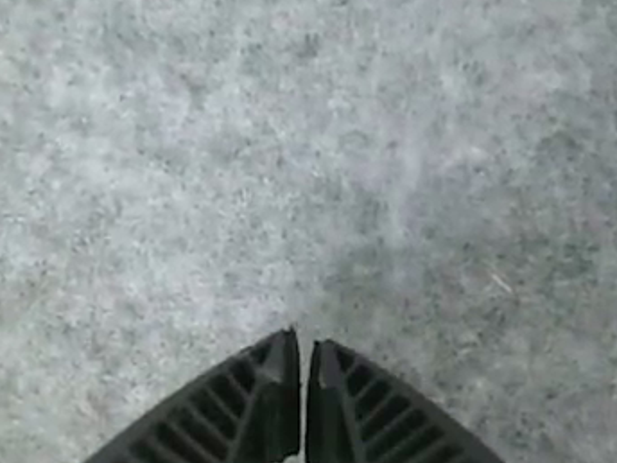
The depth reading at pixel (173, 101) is 16 centimeters.
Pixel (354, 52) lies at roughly 15 centimeters from the camera.
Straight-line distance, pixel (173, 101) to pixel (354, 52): 4 centimeters.
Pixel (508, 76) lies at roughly 15 centimeters from the camera.
